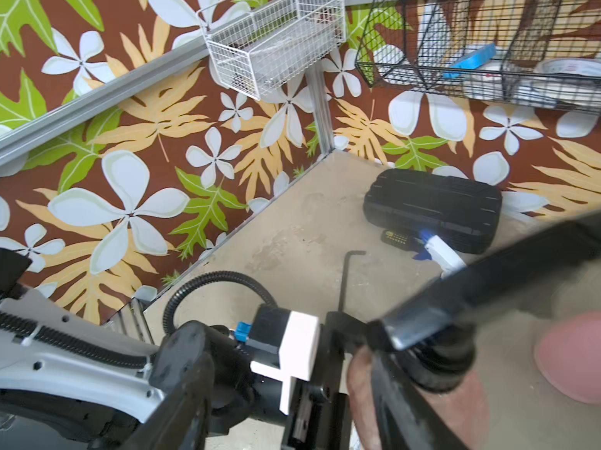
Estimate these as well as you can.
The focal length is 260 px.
Query: Which direction and how far sideways to align the fingertips with the pink bottle near (595, 360), in cm? Round it.
Result: 34 centimeters right
Query: How far must I push the gripper forward so the fingertips line up with the pink bottle near (595, 360), in cm? Round it.
Result: 14 centimeters
